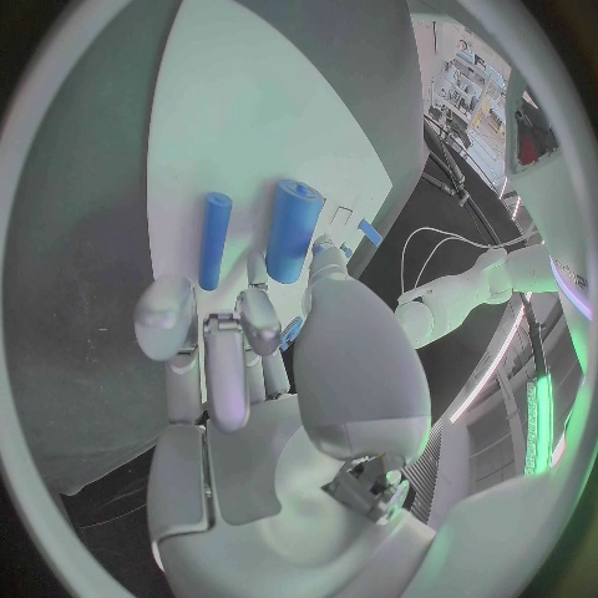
estimated depth of the point at x=212, y=199 ... 75 millimeters
extra depth of the point at x=221, y=288 over the point at x=201, y=285 ... 30 millimeters
which nearer the point at x=203, y=246 or the point at x=263, y=221 ... the point at x=203, y=246
relative depth the point at x=358, y=138 wrt the point at x=285, y=229 ... 25 millimeters
Distance (the point at x=358, y=138, the point at x=203, y=246) ... 163 millimeters
